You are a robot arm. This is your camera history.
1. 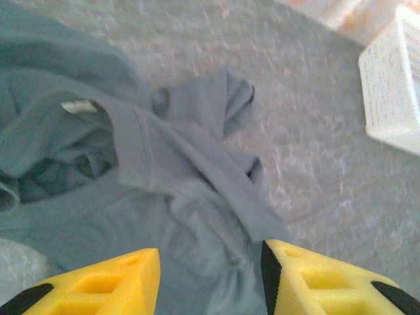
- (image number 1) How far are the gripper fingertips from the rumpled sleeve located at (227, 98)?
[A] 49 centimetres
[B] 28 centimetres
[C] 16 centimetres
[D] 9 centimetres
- [B] 28 centimetres
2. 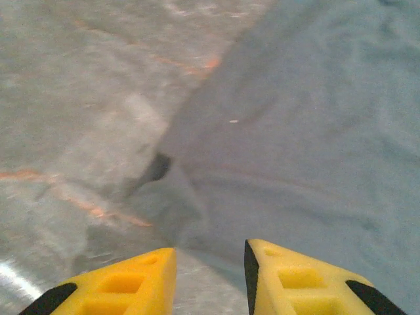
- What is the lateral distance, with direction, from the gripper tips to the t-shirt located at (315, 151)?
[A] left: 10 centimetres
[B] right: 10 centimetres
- [B] right: 10 centimetres
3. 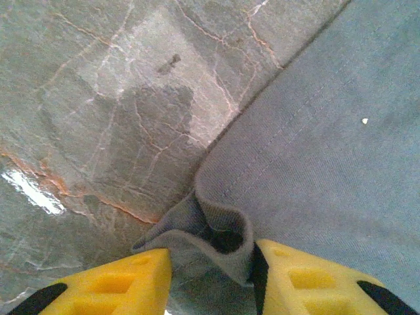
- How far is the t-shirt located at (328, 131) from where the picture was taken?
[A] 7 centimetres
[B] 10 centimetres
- [B] 10 centimetres
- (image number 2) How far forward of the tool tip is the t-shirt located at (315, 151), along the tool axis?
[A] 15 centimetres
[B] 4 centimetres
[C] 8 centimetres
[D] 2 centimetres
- [A] 15 centimetres
